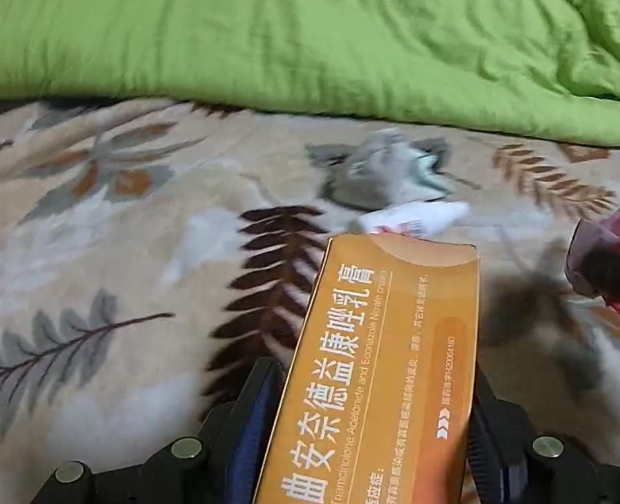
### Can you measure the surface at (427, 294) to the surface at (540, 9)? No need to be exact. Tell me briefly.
Close to 0.64 meters.

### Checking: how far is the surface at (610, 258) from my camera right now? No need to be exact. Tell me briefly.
Depth: 0.17 meters.

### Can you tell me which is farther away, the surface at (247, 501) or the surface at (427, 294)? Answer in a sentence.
The surface at (427, 294) is more distant.

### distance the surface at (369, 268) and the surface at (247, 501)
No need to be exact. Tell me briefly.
0.07 meters or so.

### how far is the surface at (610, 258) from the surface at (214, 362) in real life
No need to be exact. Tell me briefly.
Just about 0.20 meters.

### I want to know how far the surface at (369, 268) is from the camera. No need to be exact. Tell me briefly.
Estimated at 0.12 meters.

